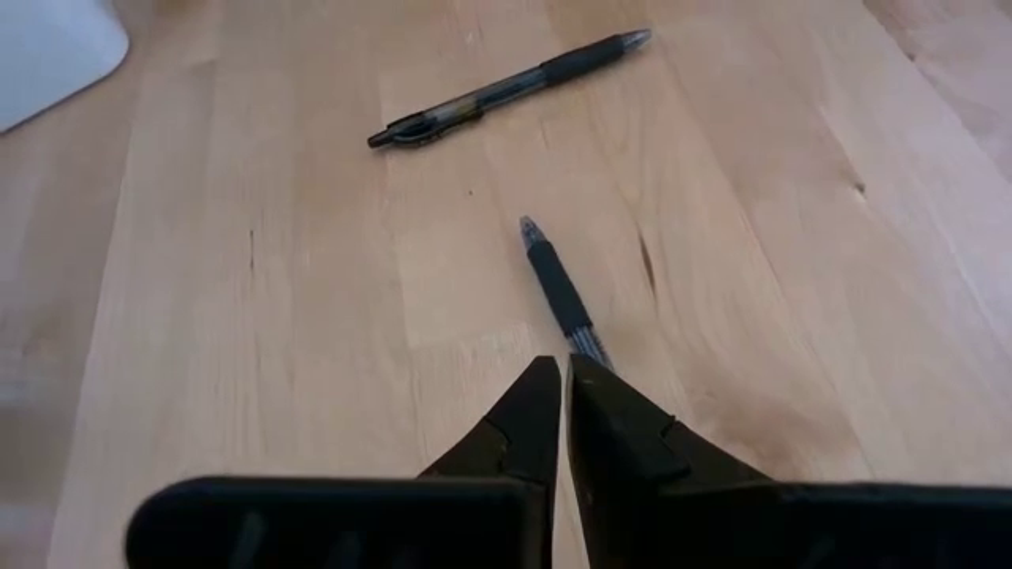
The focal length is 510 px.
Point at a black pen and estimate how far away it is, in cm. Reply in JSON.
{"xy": [413, 131], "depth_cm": 23.9}
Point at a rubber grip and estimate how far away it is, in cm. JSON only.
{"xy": [557, 285], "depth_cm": 19.3}
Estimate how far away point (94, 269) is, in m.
0.239
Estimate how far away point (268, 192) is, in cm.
24.3
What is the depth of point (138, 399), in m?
0.205
